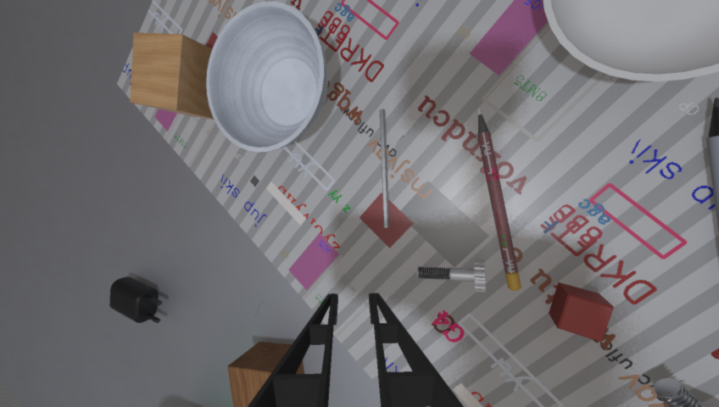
In terms of depth, which comes first from the camera: the bolt at x=457, y=274 or the block at x=254, y=370?
bolt
whats closer to the camera the cube at x=580, y=311 or the charger at x=134, y=299
cube
From where the camera sits, does the pen at x=498, y=205 lie nearer than pixel x=12, y=5?
yep
How far apart, point to point, are pixel x=12, y=5 and the pen at x=498, y=205, in millimeters? Digits only.
591
